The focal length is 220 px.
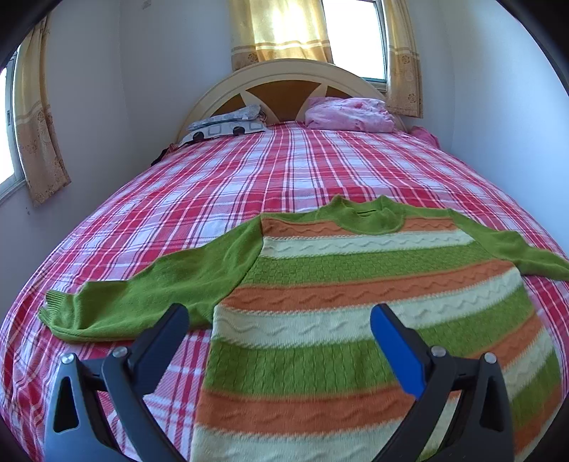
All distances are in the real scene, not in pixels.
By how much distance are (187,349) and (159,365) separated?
13.4cm

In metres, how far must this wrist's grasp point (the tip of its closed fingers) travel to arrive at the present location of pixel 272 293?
0.102

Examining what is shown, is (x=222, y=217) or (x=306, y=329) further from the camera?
(x=222, y=217)

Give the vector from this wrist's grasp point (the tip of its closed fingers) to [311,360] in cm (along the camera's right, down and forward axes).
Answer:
(2.9, 6.6, 3.4)

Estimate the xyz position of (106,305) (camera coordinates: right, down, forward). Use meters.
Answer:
(-0.239, 0.088, 0.225)

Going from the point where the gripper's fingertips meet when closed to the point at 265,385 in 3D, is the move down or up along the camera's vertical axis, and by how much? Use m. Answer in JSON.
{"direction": "down", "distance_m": 0.082}

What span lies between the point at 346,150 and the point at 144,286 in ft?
2.329

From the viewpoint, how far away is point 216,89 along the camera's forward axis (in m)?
1.338

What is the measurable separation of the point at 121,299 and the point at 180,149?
48.39 inches

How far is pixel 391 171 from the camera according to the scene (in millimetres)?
516

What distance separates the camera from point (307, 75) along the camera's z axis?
124.3 centimetres

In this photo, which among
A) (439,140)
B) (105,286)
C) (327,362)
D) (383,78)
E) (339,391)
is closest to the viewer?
(339,391)

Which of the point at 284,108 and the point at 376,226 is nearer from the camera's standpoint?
the point at 376,226

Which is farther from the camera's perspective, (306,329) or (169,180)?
(169,180)

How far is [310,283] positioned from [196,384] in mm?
159

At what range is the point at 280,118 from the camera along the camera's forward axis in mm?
1472

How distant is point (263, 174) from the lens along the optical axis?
1.800 ft

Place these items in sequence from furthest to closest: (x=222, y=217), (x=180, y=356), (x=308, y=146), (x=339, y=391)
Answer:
1. (x=308, y=146)
2. (x=222, y=217)
3. (x=180, y=356)
4. (x=339, y=391)

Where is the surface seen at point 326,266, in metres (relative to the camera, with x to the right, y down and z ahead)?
(0.058, 0.029, 0.256)

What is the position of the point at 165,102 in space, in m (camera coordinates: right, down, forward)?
(-0.972, -1.208, 1.408)

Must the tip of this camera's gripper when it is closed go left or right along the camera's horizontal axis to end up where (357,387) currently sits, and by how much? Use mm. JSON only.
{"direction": "right", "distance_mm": 63}

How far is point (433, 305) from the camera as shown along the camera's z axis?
0.181 metres

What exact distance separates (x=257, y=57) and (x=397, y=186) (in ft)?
5.064

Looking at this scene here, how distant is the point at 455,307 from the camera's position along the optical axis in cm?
17.0

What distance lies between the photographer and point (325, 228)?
1.052 feet

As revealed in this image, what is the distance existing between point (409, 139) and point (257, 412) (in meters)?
1.293

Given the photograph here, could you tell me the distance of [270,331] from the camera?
0.635ft
